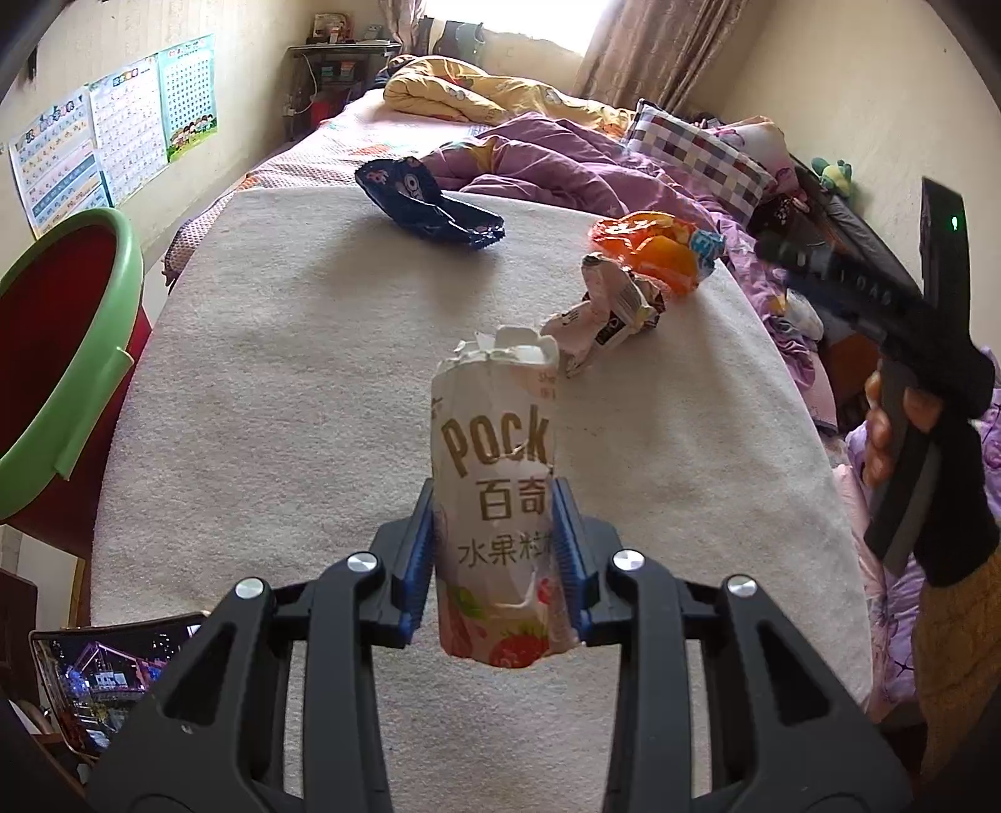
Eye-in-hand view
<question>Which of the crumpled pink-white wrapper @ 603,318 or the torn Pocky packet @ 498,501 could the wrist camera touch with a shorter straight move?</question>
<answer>the torn Pocky packet</answer>
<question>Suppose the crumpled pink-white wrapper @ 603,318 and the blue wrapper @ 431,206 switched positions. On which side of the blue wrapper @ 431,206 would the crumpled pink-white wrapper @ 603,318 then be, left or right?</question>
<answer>left</answer>
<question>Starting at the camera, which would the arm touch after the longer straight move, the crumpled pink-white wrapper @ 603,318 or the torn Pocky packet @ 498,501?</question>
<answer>the crumpled pink-white wrapper</answer>
